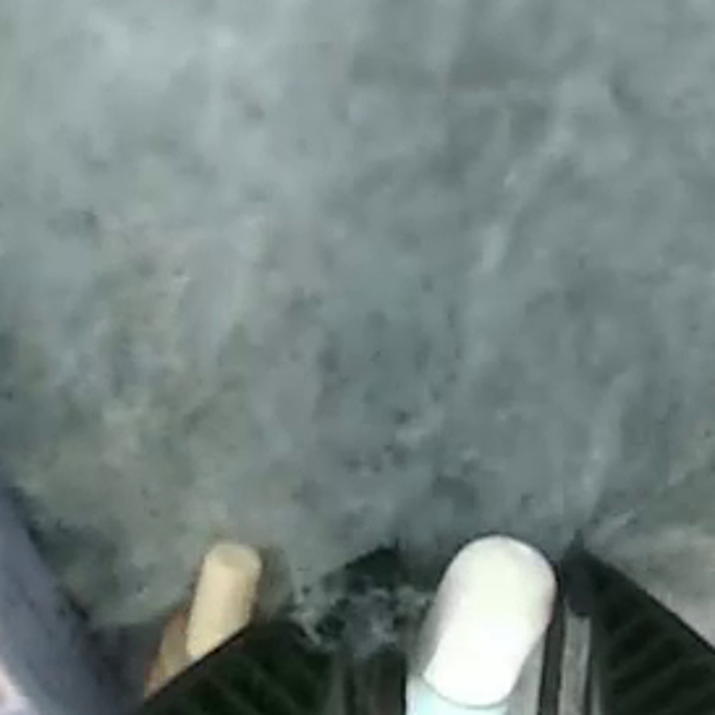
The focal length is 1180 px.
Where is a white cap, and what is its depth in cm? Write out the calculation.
Pixel: (493, 601)
Edges: (446, 699), (522, 547)
Size in the image = √((522 − 446)² + (699 − 547)²) = 170 px
Physical size ≈ 1.8 cm
Distance from the camera = focal length × physical size ÷ size in the image = 1180 × 1.8 ÷ 170 = 12.5 cm
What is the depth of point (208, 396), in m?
0.121
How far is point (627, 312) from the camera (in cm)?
11.7
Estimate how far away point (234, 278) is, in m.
0.116
